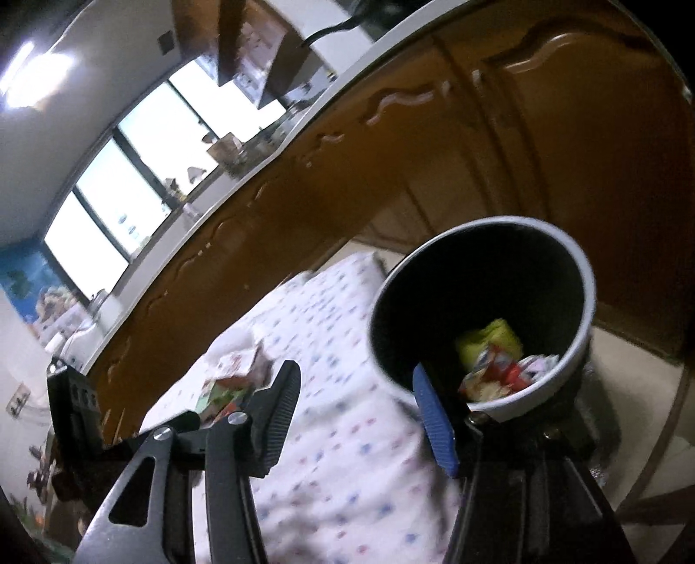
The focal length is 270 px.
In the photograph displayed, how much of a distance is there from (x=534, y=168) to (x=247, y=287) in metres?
1.586

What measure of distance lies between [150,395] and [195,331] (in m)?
0.545

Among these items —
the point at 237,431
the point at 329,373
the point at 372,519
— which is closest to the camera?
the point at 237,431

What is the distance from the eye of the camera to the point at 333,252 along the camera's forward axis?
174.7cm

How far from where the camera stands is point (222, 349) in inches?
15.10

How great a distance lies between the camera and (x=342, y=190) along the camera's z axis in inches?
45.46

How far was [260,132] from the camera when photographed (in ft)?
5.339

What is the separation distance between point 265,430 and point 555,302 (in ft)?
0.881

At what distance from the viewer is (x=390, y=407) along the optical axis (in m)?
0.202

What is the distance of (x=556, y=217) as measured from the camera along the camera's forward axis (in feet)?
1.288

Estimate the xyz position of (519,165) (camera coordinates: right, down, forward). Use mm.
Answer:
(305, -244, 379)

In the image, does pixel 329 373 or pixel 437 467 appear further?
pixel 329 373

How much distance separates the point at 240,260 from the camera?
5.008 feet

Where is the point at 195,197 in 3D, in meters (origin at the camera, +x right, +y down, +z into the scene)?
(-1.207, -0.775, 1.704)

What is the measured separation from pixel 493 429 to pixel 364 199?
108.9 cm

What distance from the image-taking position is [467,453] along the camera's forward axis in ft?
0.211

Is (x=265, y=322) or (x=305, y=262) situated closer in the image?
(x=265, y=322)
